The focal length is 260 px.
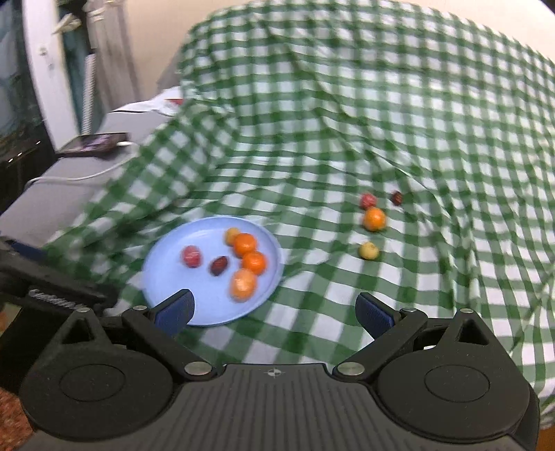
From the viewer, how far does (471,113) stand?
486 millimetres

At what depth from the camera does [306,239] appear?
0.405m

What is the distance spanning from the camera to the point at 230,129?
63.8cm

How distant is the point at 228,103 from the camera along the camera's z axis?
0.650m

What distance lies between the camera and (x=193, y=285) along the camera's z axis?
34.5cm

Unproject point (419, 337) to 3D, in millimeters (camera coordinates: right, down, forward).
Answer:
(51, 37, 77)

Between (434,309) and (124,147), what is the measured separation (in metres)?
0.560

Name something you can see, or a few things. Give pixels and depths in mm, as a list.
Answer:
- red fruit [367, 200]: 447 mm
- yellow fruit [368, 250]: 362 mm
- light blue plate [166, 277]: 351 mm
- dark date [397, 198]: 452 mm

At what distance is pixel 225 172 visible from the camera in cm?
57.3

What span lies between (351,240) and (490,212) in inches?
13.35

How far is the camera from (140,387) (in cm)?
4.5

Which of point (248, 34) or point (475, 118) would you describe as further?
point (248, 34)

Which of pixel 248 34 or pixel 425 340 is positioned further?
pixel 248 34

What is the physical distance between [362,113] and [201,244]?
1.541ft

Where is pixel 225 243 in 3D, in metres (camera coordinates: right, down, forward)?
(-0.079, 0.017, 0.401)

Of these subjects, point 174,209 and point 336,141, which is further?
point 336,141

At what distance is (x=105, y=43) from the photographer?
0.552 metres

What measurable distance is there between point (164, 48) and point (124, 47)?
184 millimetres
